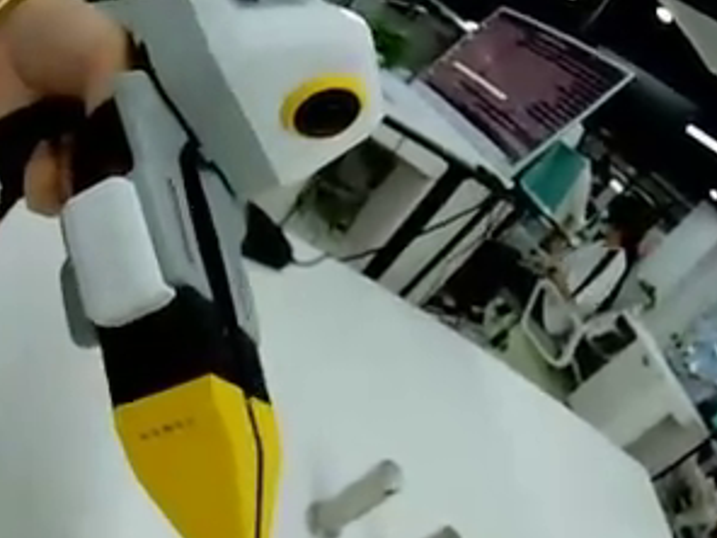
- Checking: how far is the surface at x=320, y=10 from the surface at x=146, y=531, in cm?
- Just about 23 centimeters.
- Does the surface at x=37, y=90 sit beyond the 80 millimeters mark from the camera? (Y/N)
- Y
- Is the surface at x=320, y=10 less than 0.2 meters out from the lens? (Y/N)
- Y
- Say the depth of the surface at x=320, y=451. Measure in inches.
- Approximately 13 inches.
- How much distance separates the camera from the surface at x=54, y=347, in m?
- It's roughly 0.25 meters from the lens.
